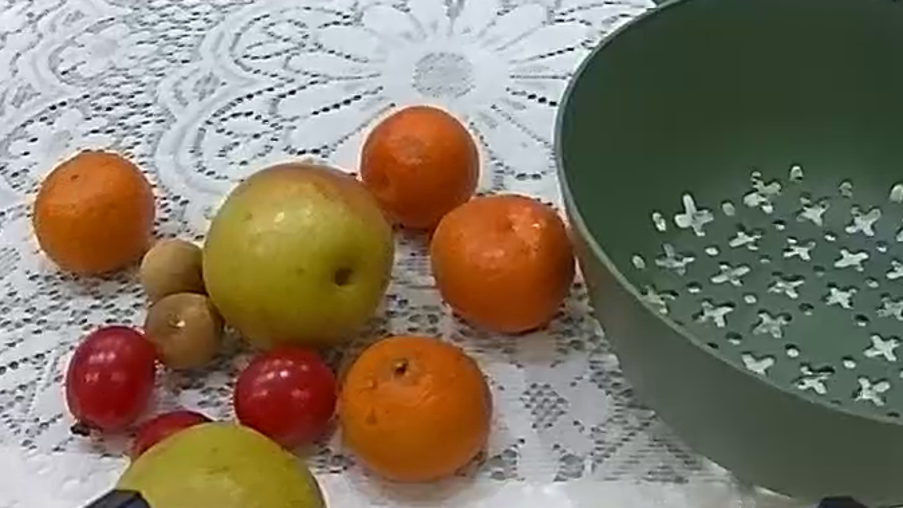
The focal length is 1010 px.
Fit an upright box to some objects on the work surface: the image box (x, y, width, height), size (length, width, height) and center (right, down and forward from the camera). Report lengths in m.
1. red-green apple: [204, 164, 190, 184]; [0.059, 0.043, 0.056]; [-0.047, 0.011, 0.322] m
2. red cherry tomato: [64, 326, 94, 107]; [0.032, 0.025, 0.026]; [-0.109, 0.044, 0.314] m

